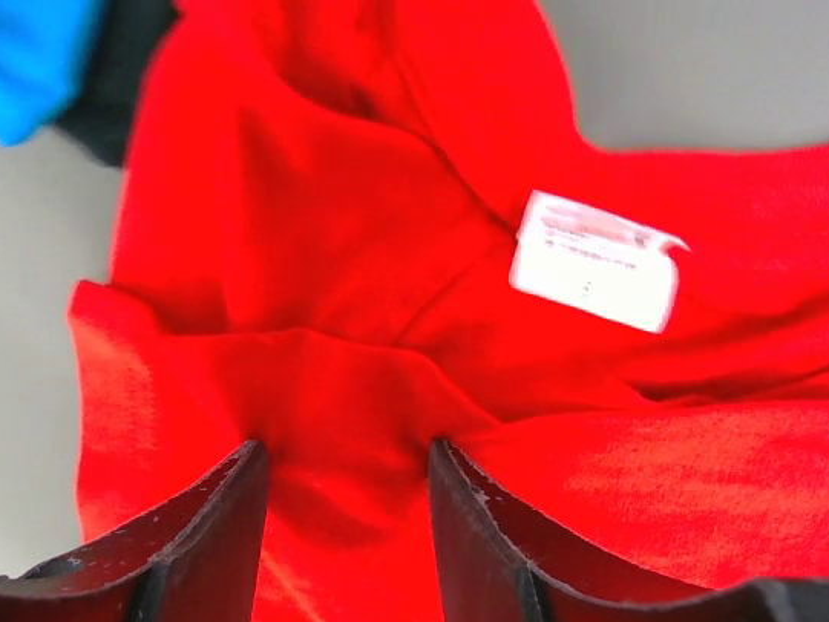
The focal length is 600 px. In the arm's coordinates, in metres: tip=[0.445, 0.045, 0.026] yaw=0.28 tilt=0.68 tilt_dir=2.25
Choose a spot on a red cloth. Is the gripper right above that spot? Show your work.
Red cloth: pixel (339, 160)
Where the gripper would land: (346, 454)
Offset right in the picture ≈ -0.002 m
Offset up in the picture ≈ 0.069 m
Picture right, in the arm's axes = (cos(yaw), sin(yaw)) = (cos(0.28), sin(0.28)) = (0.961, 0.276)
Picture up, in the arm's axes = (-sin(yaw), cos(yaw)) = (-0.276, 0.961)
Move = offset right · picture right + offset up · picture up = -0.002 · (0.961, 0.276) + 0.069 · (-0.276, 0.961) = (-0.021, 0.066) m
Target = tip + move = (0.445, 0.045) + (-0.021, 0.066) = (0.424, 0.111) m
Distance to move = √((-0.021)² + 0.066²) = 0.069 m
Lined up (within 0.02 m)? 0.069 ≥ 0.02, so no
